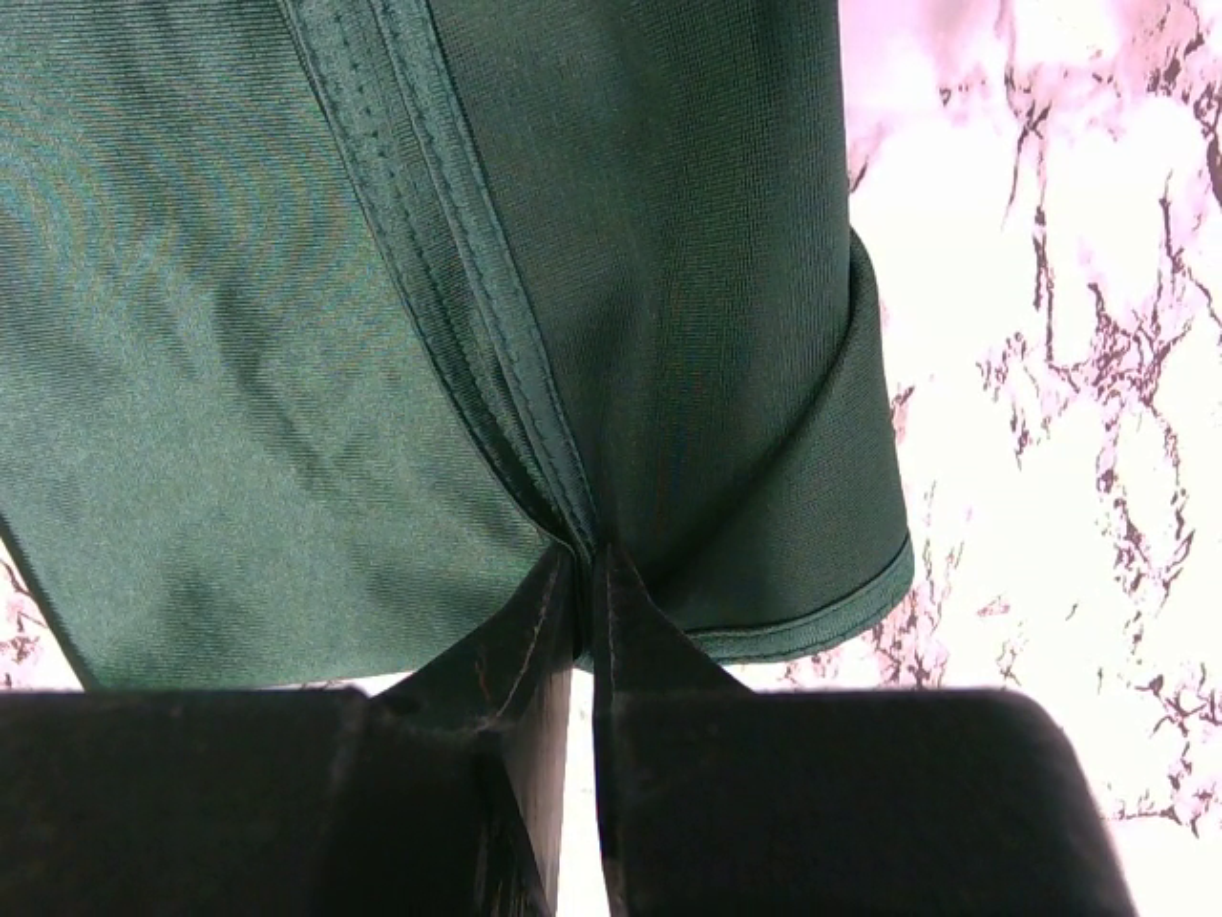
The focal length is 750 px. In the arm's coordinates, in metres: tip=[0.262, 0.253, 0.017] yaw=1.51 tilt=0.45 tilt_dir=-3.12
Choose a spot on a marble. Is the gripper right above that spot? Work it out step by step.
Marble: at (1037, 153)
Where the gripper would land: (585, 561)
Error right in the image ≈ 0.074 m
Error up in the image ≈ 0.075 m
Image right, in the arm's axes = (cos(yaw), sin(yaw)) = (cos(1.51), sin(1.51)) = (0.061, 0.998)
Image up, in the arm's axes = (-sin(yaw), cos(yaw)) = (-0.998, 0.061)
Move = error right × image right + error up × image up = 0.074 × (0.061, 0.998) + 0.075 × (-0.998, 0.061) = (-0.070, 0.078) m
Target = tip + move = (0.262, 0.253) + (-0.070, 0.078) = (0.192, 0.331) m
Distance to move = √((-0.070)² + 0.078²) = 0.105 m
Lined up (within 0.02 m)? 0.105 ≥ 0.02, so no
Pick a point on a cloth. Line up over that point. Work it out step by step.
Cloth: at (396, 297)
Where the gripper would land: (585, 561)
Error right in the image ≈ -0.030 m
Error up in the image ≈ 0.052 m
Image right, in the arm's axes = (cos(yaw), sin(yaw)) = (cos(1.51), sin(1.51)) = (0.061, 0.998)
Image up, in the arm's axes = (-sin(yaw), cos(yaw)) = (-0.998, 0.061)
Move = error right × image right + error up × image up = -0.030 × (0.061, 0.998) + 0.052 × (-0.998, 0.061) = (-0.054, -0.027) m
Target = tip + move = (0.262, 0.253) + (-0.054, -0.027) = (0.208, 0.226) m
Distance to move = √((-0.054)² + (-0.027)²) = 0.060 m
Lined up already (within 0.02 m)? 0.060 ≥ 0.02, so no
